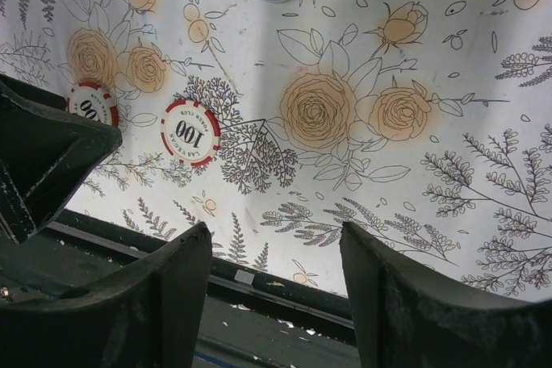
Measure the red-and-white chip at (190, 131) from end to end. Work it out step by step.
Real size ≈ 3.9 cm
Opposite edges: (190, 100), (190, 165)
Size in pixels = 165 − 100 = 65 px
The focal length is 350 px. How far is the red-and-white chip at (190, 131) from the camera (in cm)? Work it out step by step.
Depth = focal length × real size ÷ size in pixels = 350 × 3.9 ÷ 65 = 21.0 cm
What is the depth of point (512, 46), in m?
0.145
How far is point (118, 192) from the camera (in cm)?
24.8
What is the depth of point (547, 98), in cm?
14.7
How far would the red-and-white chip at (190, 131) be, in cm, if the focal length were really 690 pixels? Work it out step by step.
Depth = focal length × real size ÷ size in pixels = 690 × 3.9 ÷ 65 = 41.4 cm
